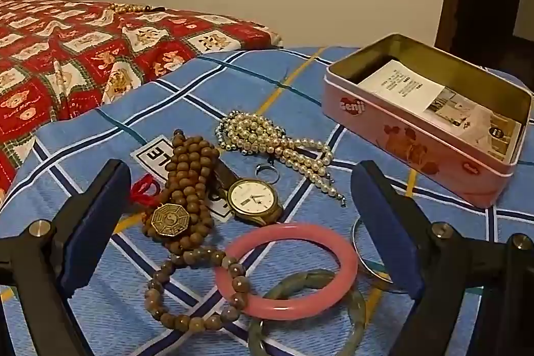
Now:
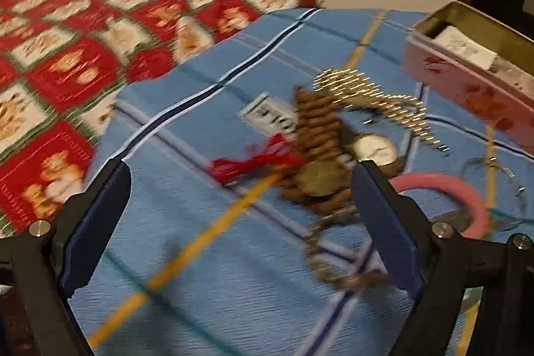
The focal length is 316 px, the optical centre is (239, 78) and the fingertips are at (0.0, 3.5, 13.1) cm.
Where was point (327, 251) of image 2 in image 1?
[170, 288]
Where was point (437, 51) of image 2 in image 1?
[352, 91]
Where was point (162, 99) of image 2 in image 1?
[68, 138]
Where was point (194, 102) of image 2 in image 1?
[93, 142]
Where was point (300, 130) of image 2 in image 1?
[170, 173]
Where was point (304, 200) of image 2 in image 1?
[160, 238]
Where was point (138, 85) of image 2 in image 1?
[53, 124]
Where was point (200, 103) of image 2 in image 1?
[99, 142]
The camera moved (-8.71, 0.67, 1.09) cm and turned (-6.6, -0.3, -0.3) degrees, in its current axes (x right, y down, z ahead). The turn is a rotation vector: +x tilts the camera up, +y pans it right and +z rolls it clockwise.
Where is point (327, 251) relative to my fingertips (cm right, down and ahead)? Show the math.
In image 1: (170, 288)
Lens distortion: too large to triangulate
Depth by eye ≈ 15.1 cm
Right of the camera ≈ 4.8 cm
Down from the camera ≈ 9.6 cm
From the fingertips = (right, down, depth) - fingertips = (4.8, 9.6, 15.1) - (0.0, 3.5, 13.1) = (4.8, 6.1, 2.0) cm
Would the fingertips close on that exact spot? no
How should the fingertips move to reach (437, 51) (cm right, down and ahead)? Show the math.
In image 1: (352, 91)
Lens distortion: too large to triangulate
Depth by eye ≈ 25.8 cm
Right of the camera ≈ 18.9 cm
Down from the camera ≈ -2.6 cm
From the fingertips = (right, down, depth) - fingertips = (18.9, -2.6, 25.8) - (0.0, 3.5, 13.1) = (18.9, -6.1, 12.7) cm
Would the fingertips close on that exact spot? no
